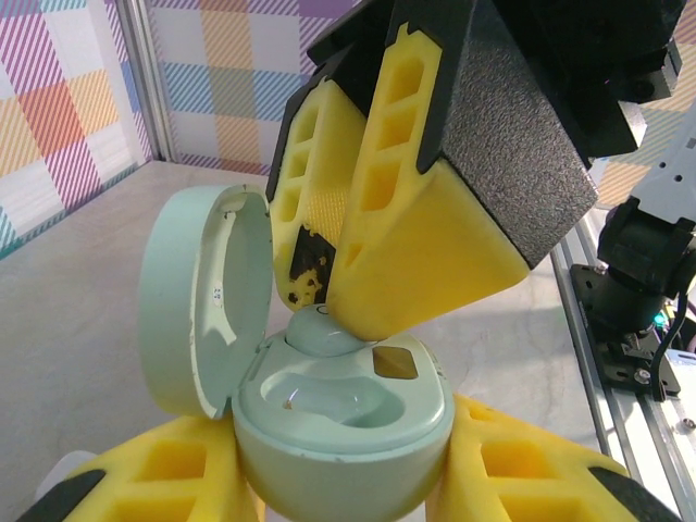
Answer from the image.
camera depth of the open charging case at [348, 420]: 7.7 centimetres
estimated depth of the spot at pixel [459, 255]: 8.2 centimetres
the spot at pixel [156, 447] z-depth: 7.3 centimetres
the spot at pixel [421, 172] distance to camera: 7.5 centimetres
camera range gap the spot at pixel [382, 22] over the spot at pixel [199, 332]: 4.1 centimetres
